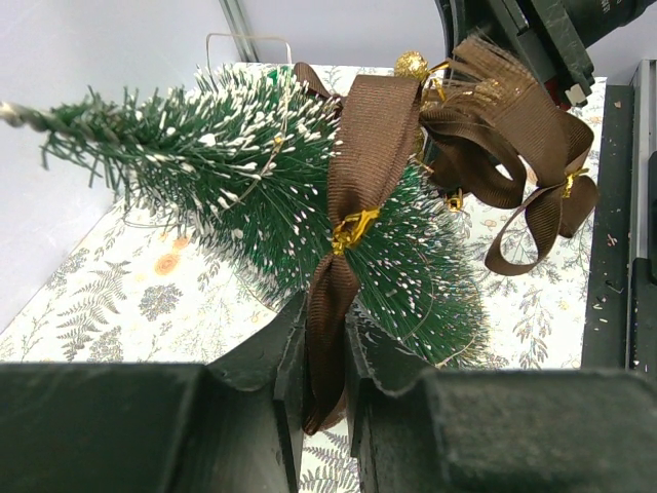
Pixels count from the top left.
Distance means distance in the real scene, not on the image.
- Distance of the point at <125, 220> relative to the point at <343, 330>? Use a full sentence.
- A string stretched from the point at <343, 330> to the point at <125, 220> would measure 59.8 cm.
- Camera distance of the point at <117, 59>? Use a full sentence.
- In this image, the depth of the point at <117, 59> is roughly 62.6 cm.
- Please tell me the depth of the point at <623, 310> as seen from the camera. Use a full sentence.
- The photo places the point at <623, 310> at a depth of 42.3 cm.
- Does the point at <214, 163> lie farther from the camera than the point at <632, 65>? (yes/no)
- No.
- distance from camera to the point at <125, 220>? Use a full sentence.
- From the lens, the point at <125, 220> is about 61.5 cm away.
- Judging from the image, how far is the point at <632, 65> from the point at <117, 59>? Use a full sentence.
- The point at <632, 65> and the point at <117, 59> are 81.3 cm apart.
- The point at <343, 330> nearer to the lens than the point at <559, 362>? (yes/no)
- Yes.
